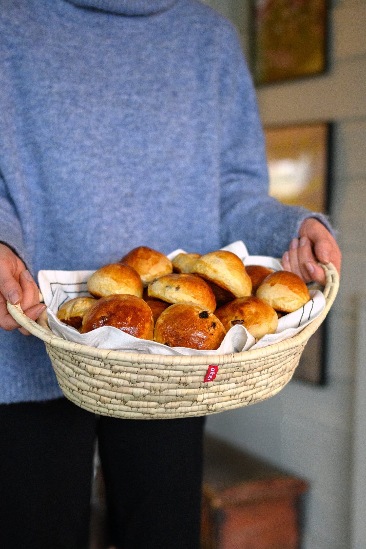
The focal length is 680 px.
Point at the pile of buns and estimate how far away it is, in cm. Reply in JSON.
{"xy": [184, 298], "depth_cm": 88.6}
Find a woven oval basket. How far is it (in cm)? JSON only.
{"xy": [172, 373], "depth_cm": 77.1}
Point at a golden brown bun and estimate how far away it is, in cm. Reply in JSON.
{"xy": [120, 315], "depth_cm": 82.8}
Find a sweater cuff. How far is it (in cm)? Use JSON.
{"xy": [319, 218], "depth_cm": 107.1}
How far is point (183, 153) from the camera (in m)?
1.188
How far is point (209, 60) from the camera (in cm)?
121.0
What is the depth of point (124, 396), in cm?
80.7
